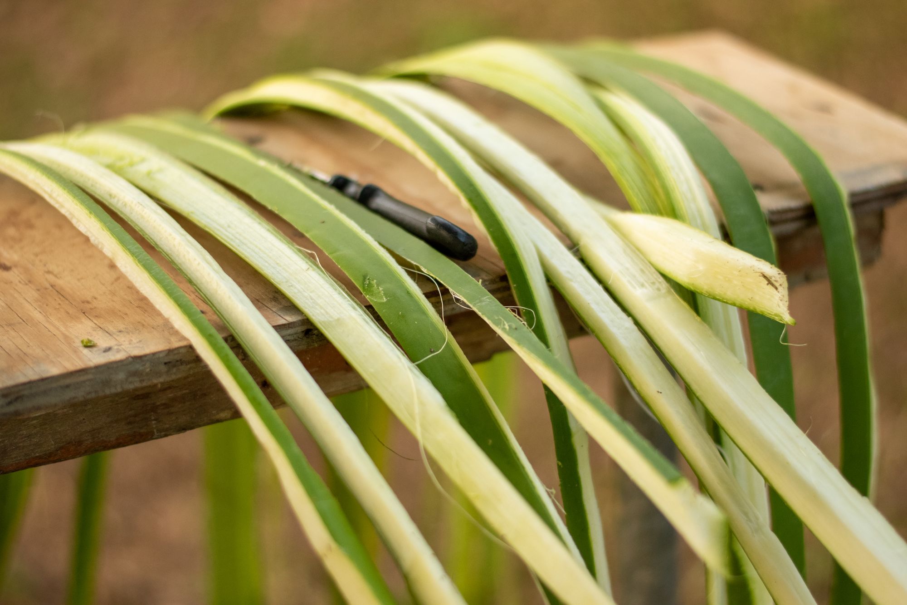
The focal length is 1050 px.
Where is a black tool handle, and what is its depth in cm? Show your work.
Location: (410, 218)
Edges: (332, 178), (475, 251)
Span in pixels = sqrt((475 - 332)^2 + (251 - 178)^2) = 161 px
Real span ≈ 11.5 cm
Depth = focal length * real span / span in pixels = 1050 * 11.5 / 161 = 75.0 cm
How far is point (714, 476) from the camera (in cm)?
63.3
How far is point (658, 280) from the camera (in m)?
0.692
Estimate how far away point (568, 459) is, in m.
0.674
